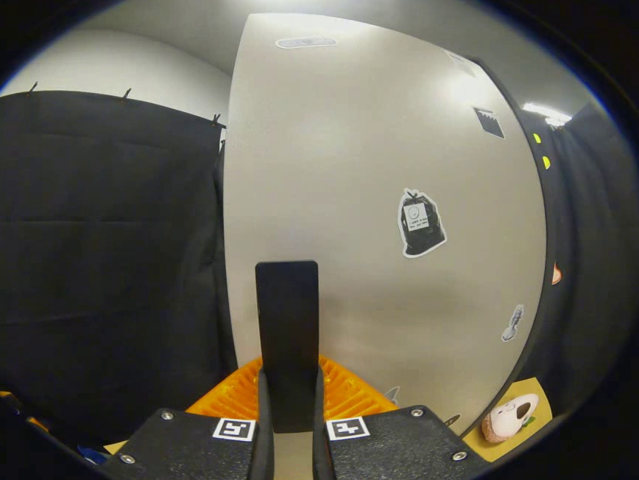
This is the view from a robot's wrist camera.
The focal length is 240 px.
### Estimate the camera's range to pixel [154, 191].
71.1 cm from the camera.

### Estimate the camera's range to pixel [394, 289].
15.8 cm from the camera.

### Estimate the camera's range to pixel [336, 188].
17.0 cm from the camera.

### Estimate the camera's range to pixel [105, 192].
53.0 cm from the camera.

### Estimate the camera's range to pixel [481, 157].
14.8 cm from the camera.

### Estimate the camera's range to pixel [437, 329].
15.3 cm from the camera.

